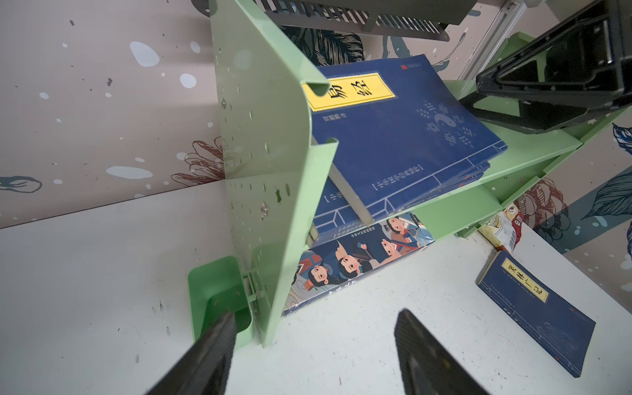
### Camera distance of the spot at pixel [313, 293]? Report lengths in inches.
9.3 in

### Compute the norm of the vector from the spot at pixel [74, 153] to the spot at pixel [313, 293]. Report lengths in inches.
16.9 in

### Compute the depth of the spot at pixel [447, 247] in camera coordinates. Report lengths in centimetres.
52.2 cm

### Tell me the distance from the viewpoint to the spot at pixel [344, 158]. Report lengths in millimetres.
144 mm

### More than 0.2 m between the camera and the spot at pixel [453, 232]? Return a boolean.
True

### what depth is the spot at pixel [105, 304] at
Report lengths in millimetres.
320 mm

